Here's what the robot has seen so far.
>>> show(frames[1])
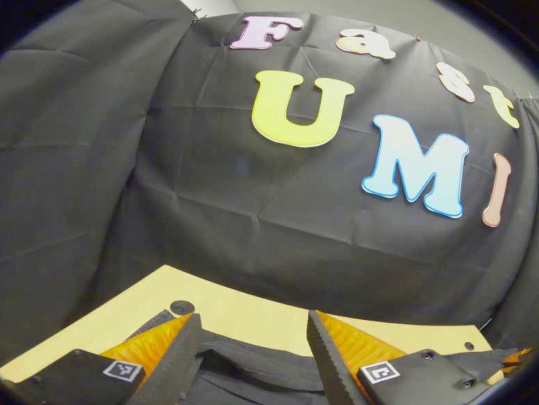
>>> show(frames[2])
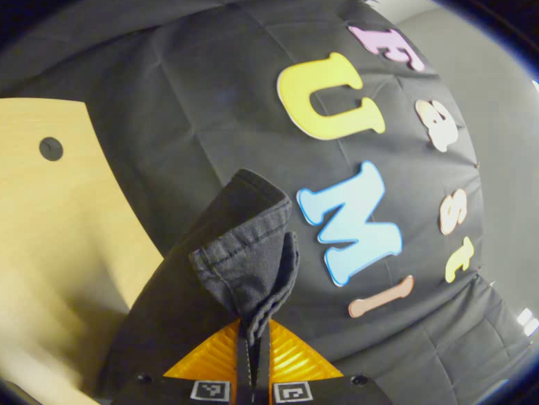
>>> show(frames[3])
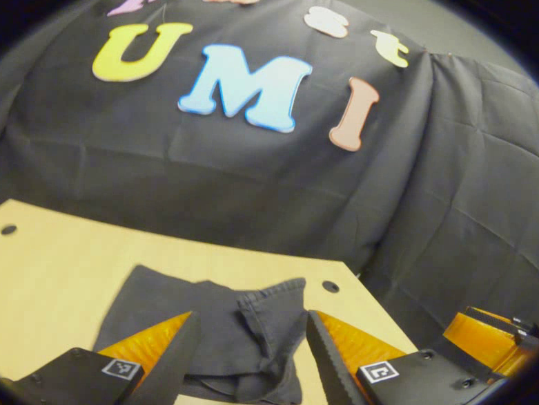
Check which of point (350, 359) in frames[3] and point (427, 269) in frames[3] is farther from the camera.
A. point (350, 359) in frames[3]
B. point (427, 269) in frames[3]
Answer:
B
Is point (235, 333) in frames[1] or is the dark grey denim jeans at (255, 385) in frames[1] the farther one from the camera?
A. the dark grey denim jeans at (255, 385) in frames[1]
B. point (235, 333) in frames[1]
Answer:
B
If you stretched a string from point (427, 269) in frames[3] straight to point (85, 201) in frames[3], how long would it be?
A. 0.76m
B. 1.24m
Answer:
B
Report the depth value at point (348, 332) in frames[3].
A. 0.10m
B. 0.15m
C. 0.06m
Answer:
A
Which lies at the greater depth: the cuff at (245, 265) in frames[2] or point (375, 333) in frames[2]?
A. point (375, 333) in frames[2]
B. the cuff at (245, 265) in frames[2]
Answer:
A
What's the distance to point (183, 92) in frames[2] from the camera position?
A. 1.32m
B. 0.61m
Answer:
B
